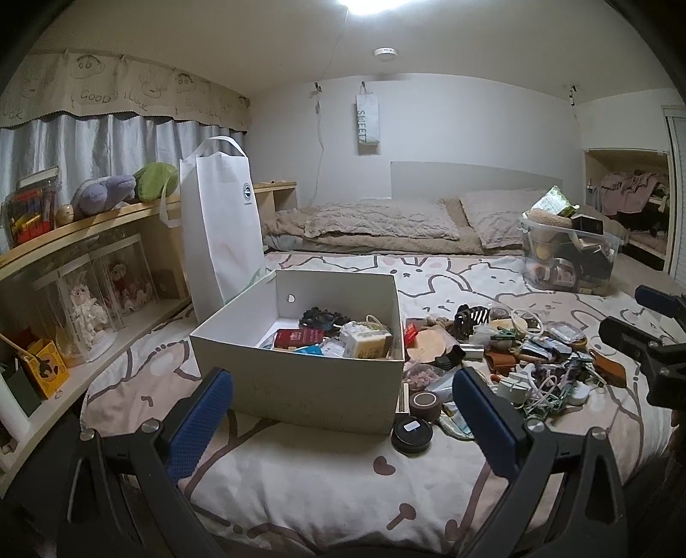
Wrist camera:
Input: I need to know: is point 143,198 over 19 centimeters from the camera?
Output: yes
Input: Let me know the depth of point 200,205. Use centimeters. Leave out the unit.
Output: 45.5
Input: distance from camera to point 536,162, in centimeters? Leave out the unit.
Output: 113.0
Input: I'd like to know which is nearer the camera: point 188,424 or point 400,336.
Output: point 188,424
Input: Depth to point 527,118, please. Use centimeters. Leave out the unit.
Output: 102.2
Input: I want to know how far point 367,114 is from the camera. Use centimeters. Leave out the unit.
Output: 115.0
